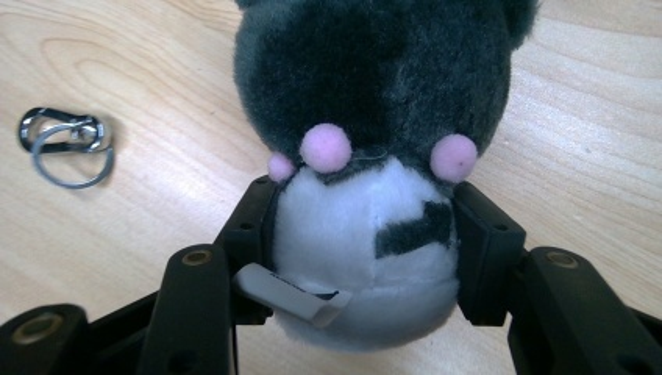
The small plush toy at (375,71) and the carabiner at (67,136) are 17.3 cm apart.
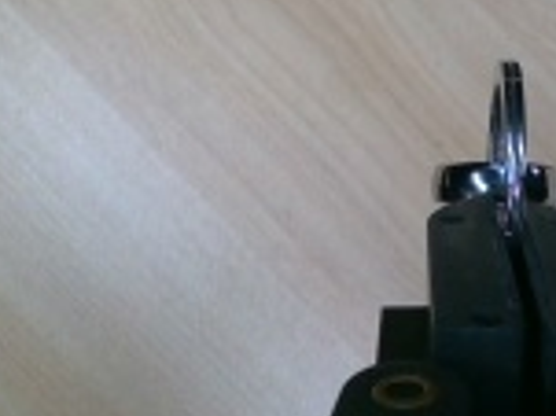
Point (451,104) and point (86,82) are 10.2 cm apart.
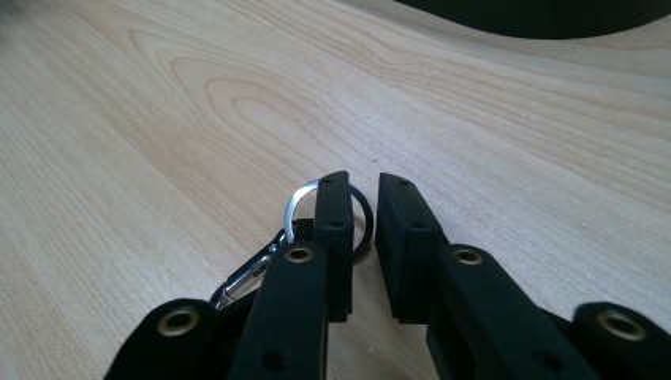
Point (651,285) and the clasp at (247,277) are 11.8 cm apart.
